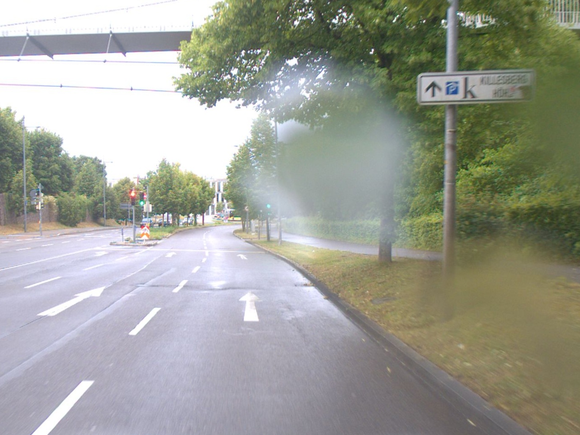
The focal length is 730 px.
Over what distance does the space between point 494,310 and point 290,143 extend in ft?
124

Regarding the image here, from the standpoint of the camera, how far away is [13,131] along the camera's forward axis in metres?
76.8

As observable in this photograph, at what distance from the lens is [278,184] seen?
5327 centimetres

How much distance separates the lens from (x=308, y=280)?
791 inches

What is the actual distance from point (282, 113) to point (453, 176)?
16.7 metres

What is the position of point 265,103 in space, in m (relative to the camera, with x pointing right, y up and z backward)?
(-0.56, 2.46, -16.71)

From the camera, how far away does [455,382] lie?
682 centimetres

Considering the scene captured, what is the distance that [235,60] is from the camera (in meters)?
15.5

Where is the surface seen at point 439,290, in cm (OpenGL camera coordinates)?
(236, -110, -1171)

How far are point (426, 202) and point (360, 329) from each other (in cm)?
2246

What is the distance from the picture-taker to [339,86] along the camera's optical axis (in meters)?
14.1

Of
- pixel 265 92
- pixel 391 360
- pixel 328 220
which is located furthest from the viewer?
pixel 328 220

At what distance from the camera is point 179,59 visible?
1665 centimetres

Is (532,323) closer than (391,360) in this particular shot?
Yes

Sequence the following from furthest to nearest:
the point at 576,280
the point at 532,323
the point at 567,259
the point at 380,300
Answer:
the point at 567,259 → the point at 380,300 → the point at 576,280 → the point at 532,323

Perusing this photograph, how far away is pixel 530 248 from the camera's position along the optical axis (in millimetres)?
18136

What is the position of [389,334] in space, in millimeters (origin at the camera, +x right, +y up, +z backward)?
(1305, -1469, -9737)

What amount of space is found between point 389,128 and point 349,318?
526cm

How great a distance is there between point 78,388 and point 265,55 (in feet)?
27.7

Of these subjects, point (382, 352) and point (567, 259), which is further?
point (567, 259)

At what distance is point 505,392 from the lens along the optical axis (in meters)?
6.20

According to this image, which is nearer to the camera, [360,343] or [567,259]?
[360,343]

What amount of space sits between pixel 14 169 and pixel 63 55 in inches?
2163
